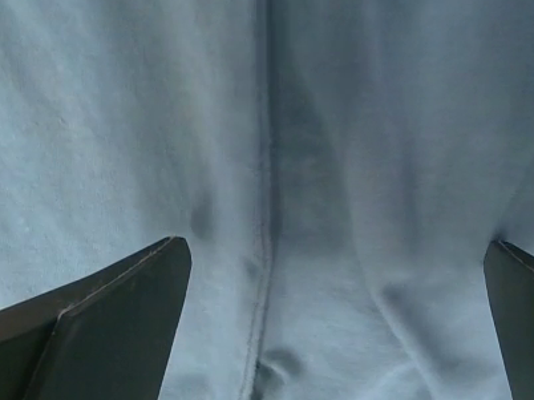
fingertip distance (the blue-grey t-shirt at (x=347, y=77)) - 2.0 in.
